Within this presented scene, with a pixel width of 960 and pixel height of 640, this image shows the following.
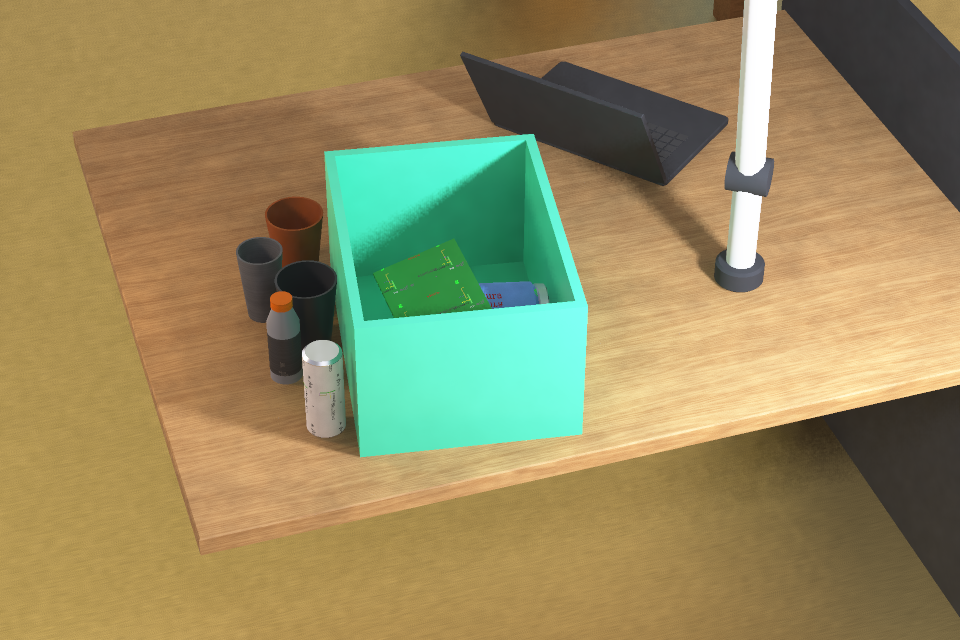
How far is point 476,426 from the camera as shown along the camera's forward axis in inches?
107.13

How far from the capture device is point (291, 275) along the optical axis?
2873 mm

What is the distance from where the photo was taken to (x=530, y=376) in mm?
2681

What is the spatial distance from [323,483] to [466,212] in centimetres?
50.9

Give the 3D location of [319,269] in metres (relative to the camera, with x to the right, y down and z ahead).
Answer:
(-0.225, -0.071, 2.873)

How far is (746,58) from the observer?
272.5 cm

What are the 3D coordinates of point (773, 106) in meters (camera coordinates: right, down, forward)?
(0.485, -0.352, 3.387)

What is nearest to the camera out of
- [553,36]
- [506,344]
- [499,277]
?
[506,344]

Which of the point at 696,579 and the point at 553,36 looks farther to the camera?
the point at 553,36

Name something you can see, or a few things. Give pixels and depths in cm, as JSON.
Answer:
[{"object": "laptop", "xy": [596, 118], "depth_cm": 311.3}, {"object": "bottle", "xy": [284, 340], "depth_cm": 278.9}]

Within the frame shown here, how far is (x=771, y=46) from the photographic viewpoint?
2710 mm

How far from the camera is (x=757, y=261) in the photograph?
300.1 centimetres

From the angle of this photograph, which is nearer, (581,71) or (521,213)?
(521,213)

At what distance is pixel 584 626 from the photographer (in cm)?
341.5

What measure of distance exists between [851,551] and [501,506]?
61.5 cm

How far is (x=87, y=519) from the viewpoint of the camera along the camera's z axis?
3608 millimetres

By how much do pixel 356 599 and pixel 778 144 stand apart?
1.033 m

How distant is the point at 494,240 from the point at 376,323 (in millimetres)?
469
